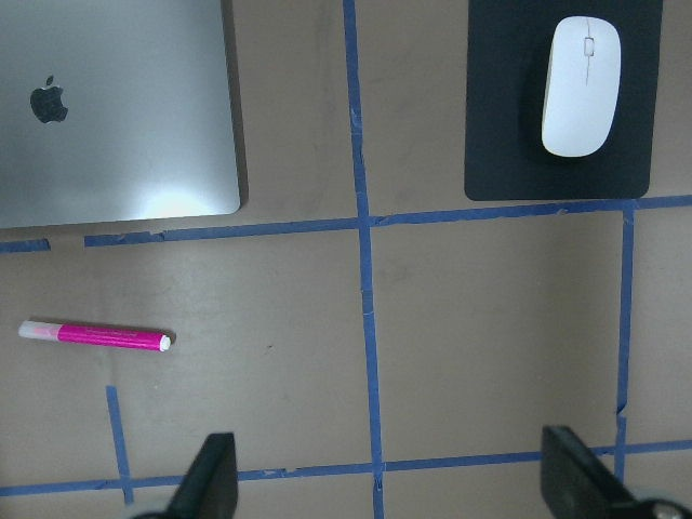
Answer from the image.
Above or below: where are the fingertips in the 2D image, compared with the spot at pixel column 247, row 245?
Below.
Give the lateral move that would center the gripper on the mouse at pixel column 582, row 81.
Right 17.8 centimetres.
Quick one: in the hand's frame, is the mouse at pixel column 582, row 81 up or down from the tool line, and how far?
Up 18.0 centimetres.
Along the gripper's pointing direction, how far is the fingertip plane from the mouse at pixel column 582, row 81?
Around 26.5 centimetres.
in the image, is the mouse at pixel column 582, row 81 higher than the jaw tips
Yes.
